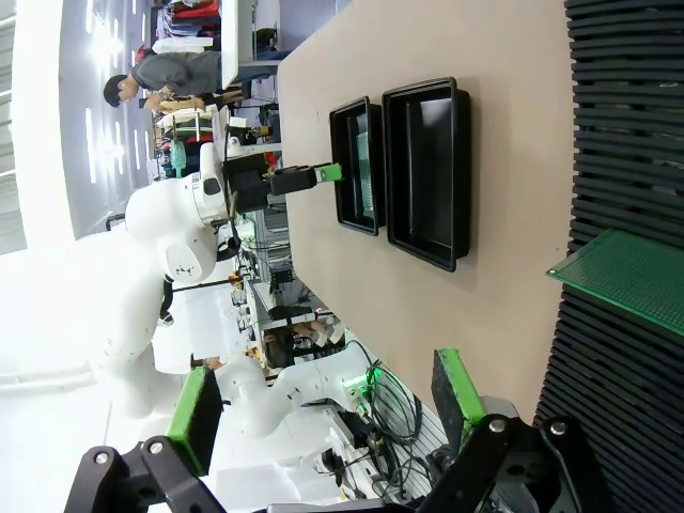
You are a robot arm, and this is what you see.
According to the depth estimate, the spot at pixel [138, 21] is 5.15 m from the camera.
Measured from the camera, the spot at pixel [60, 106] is 3.08 m away.
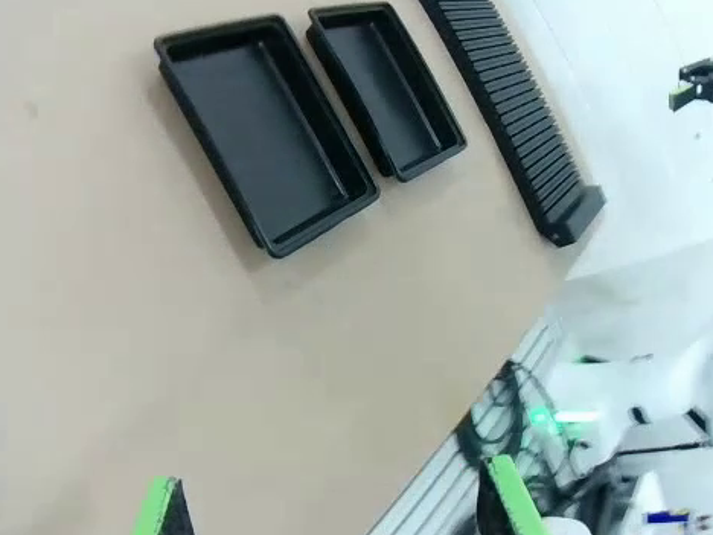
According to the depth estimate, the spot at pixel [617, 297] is 1.90 m from the camera.
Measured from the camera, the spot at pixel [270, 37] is 0.46 m away.
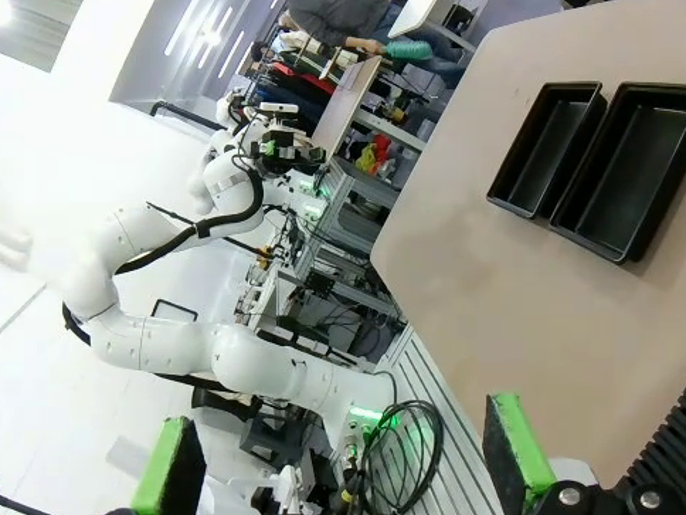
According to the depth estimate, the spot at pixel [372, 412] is 1.02 m from the camera.
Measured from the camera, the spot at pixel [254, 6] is 6.85 m away.
